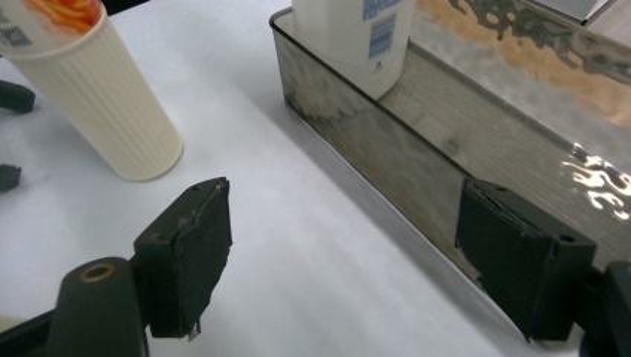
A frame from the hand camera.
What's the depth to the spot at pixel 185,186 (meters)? 0.243
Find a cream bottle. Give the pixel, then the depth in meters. 97,97, 0.180 meters
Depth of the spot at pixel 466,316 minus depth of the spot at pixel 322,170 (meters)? -0.058
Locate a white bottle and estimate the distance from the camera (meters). 357,37, 0.209 meters
